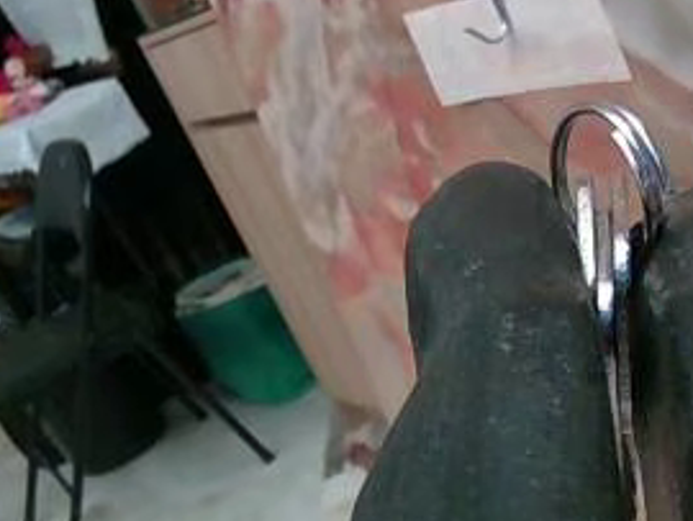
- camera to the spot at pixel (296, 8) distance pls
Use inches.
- Close to 16.7 inches.
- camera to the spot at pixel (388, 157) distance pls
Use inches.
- Close to 16.5 inches.
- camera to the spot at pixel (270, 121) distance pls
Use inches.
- Close to 19.1 inches.
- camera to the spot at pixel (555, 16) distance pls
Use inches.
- Close to 11.9 inches.
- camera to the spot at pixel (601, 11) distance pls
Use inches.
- Close to 11.3 inches.
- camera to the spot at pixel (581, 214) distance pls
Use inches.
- Close to 3.9 inches.
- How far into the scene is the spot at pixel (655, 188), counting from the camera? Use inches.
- Estimated at 3.8 inches.
